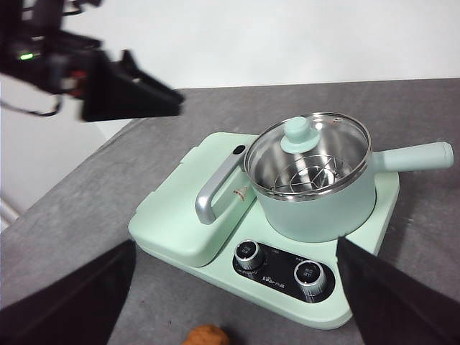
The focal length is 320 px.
If you trim the photo inward from its left edge, which gets cut off first, the chrome handle at (203,208) or the lid at (307,157)?
the chrome handle
If you're looking at the lid at (307,157) in the image and want to look at the chrome handle at (203,208) next, which way do you shift your gaze, left or right?
left
